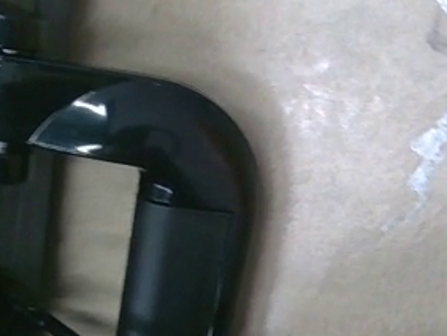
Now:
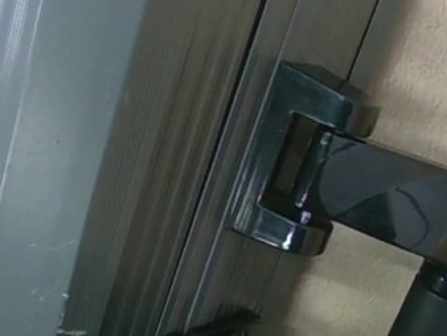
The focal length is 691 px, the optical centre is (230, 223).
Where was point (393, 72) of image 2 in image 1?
[99, 4]
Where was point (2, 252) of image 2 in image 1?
out of view
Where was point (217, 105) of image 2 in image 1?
out of view
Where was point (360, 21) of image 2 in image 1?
out of view
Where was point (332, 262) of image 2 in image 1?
[88, 207]
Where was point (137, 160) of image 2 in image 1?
out of view
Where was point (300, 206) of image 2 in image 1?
out of view
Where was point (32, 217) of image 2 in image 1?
out of view
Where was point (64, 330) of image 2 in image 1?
out of view
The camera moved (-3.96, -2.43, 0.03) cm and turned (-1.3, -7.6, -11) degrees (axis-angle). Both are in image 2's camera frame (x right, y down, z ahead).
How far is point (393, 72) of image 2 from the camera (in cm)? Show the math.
Same point in image 1: (99, 4)
Lens distortion: small
Corrected for the turn = (99, 4) rotated by (1.3, 7.6, 11) degrees = (236, -23)
Disparity in x = 236 - 393 = -157 px
Pixels from centre = 236 - 230 = 6 px
Depth = (focal length * move right - pixels from centre * move ahead) / disparity = (691 * (-3.96) - 6 * 0.03) / (-157) = (-2736.36 - 0.18) / (-157) = -2736.54 / (-157) = 17.4 cm
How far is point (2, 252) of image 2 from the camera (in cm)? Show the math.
Same point in image 1: out of view, so can't triangulate
Depth by eye: about 11.7 cm
